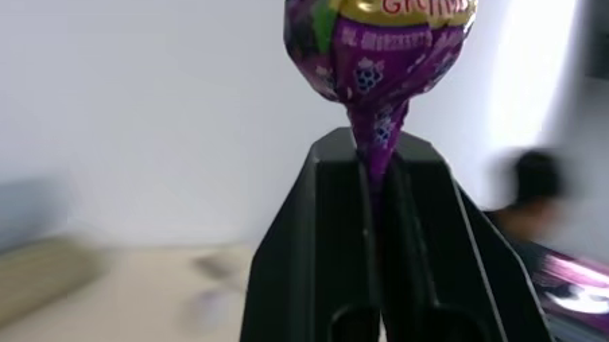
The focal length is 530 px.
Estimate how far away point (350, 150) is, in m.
0.080
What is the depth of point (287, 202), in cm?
7.4
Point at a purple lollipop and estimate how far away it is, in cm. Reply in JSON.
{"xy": [380, 8], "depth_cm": 7.0}
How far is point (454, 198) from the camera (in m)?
0.071
